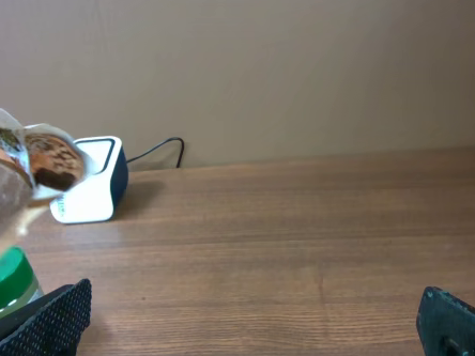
- The round green lid is to the right of the end effector, true? True or false?
- False.
